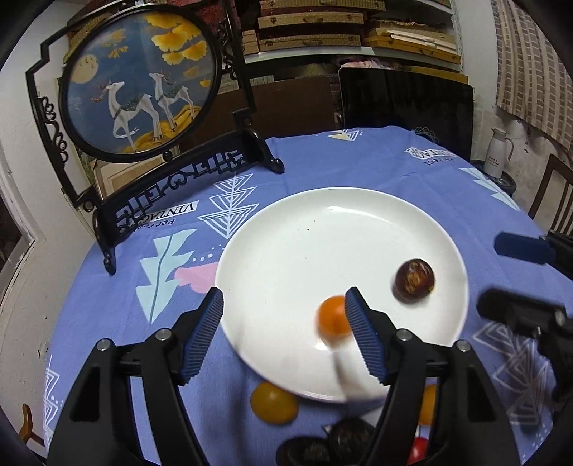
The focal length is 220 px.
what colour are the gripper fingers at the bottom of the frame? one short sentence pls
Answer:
The gripper fingers are black.
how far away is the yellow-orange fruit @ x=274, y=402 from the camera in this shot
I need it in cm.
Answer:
The depth is 12.1 centimeters.
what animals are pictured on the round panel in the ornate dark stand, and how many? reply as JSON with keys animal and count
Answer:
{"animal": "deer", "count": 2}
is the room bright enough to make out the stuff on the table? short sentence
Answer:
Yes, the scene is well lit and the items on the table are easy to see.
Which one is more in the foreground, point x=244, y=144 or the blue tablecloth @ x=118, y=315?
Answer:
The blue tablecloth @ x=118, y=315 is nearer the lens.
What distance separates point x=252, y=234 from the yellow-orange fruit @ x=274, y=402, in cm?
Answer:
Close to 18.3 centimeters.
